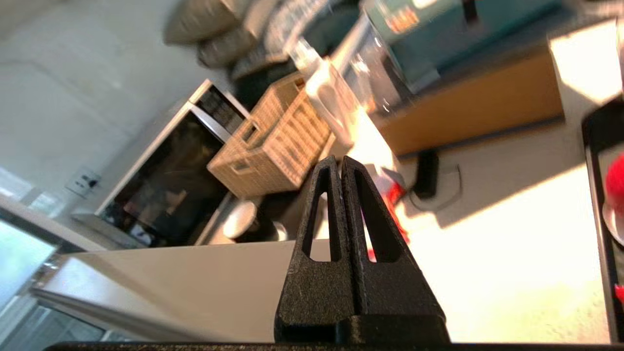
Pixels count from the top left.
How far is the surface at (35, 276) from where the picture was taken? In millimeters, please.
approx. 511mm
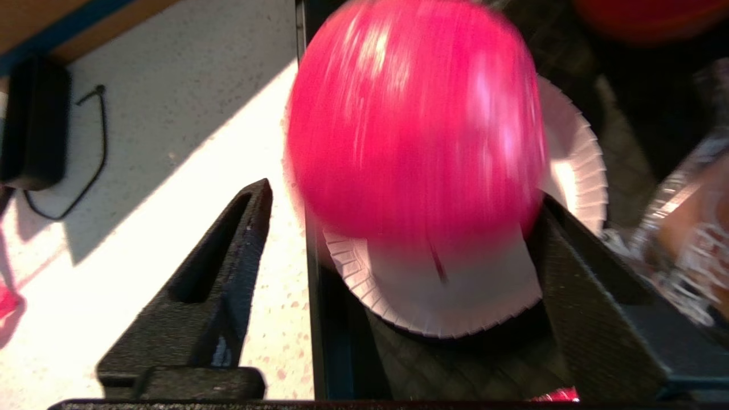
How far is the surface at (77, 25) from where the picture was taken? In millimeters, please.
approx. 264mm
